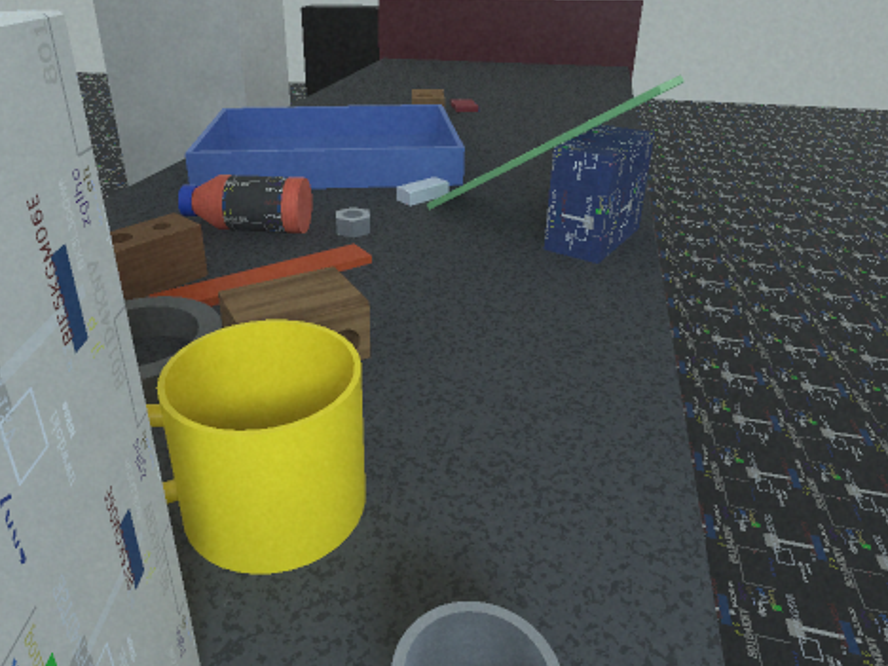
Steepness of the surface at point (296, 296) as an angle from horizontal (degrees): 0
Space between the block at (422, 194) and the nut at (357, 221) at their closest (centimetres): 6.8
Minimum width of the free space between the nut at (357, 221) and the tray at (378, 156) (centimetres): 11.0
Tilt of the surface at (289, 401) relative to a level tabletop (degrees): 90
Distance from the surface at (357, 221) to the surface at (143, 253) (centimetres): 19.8
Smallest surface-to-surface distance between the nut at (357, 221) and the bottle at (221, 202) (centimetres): 2.7
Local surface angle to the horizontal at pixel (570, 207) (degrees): 90
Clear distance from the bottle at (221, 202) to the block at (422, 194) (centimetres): 10.2
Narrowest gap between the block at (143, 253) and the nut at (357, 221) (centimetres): 13.3
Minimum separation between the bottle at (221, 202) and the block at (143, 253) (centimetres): 5.5
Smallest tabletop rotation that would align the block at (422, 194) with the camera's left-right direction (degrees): 42
